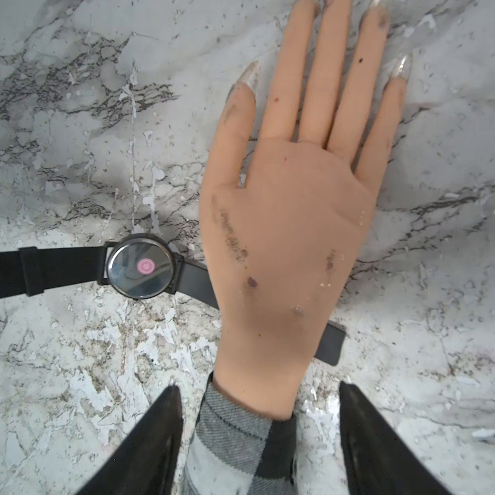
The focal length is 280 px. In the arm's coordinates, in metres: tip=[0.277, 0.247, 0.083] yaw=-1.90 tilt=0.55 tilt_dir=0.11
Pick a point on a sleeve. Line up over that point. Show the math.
Sleeve: at (241, 451)
Where the gripper would land: (272, 366)
Error right in the image ≈ -0.012 m
Error up in the image ≈ -0.035 m
Image right, in the arm's axes = (cos(yaw), sin(yaw)) = (cos(-1.90), sin(-1.90)) = (-0.323, -0.946)
Image up, in the arm's axes = (-sin(yaw), cos(yaw)) = (0.946, -0.323)
Move = error right × image right + error up × image up = -0.012 × (-0.323, -0.946) + (-0.035) × (0.946, -0.323) = (-0.029, 0.023) m
Target = tip + move = (0.277, 0.247) + (-0.029, 0.023) = (0.248, 0.270) m
Length of the move = √((-0.029)² + 0.023²) = 0.037 m
Lined up to begin with (within 0.02 m)? 0.037 ≥ 0.02, so no
